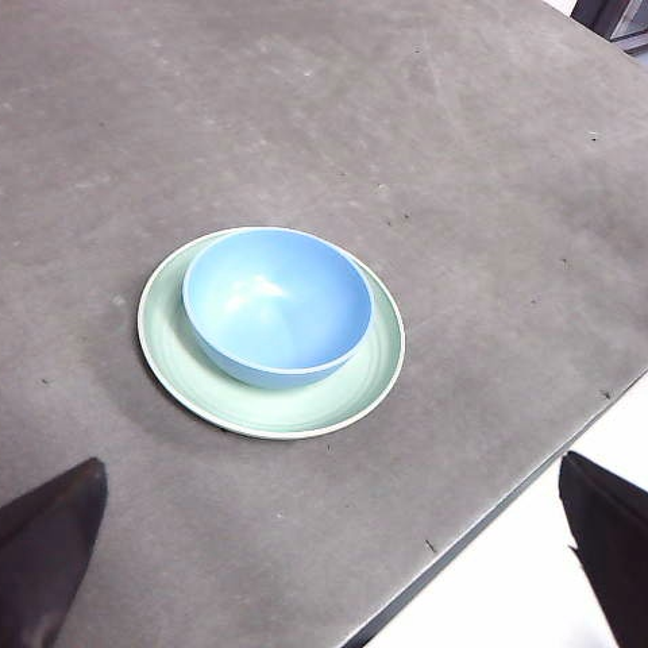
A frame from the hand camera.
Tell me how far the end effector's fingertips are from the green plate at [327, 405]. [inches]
12.9
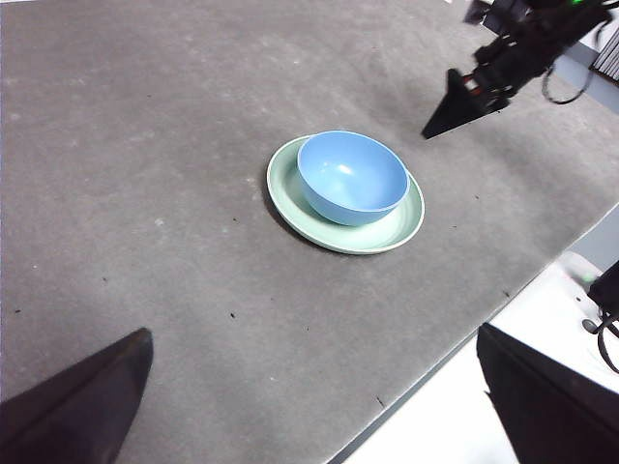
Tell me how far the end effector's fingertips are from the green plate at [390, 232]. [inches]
16.6
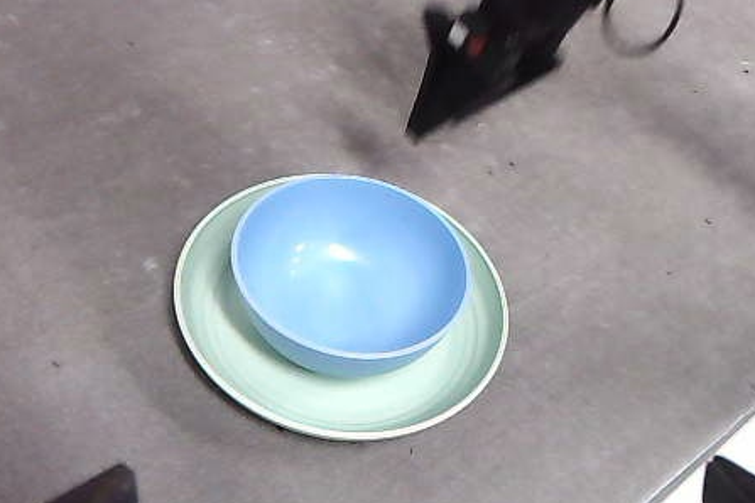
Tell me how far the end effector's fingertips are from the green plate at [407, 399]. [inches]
12.8
